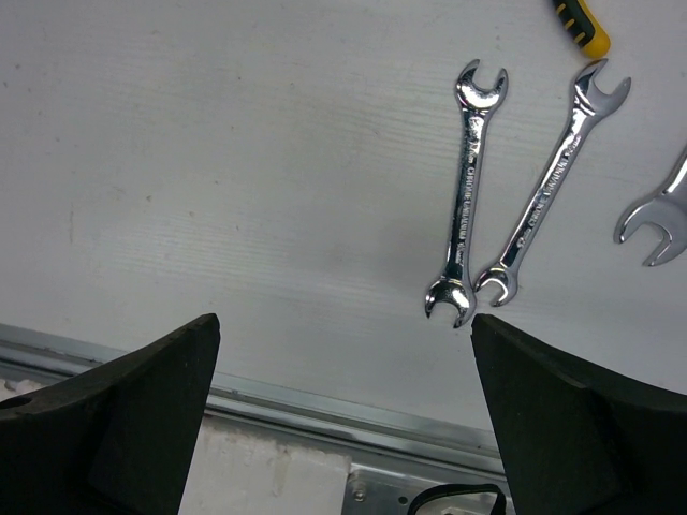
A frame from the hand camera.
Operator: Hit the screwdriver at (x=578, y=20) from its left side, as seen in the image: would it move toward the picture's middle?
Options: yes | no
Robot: no
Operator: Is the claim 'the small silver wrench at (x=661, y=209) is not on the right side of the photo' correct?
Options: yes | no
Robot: no
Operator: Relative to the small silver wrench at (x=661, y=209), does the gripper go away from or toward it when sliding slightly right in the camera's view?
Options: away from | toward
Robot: toward
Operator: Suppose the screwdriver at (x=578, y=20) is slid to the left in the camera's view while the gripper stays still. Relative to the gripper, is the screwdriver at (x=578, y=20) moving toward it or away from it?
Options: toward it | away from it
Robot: toward it
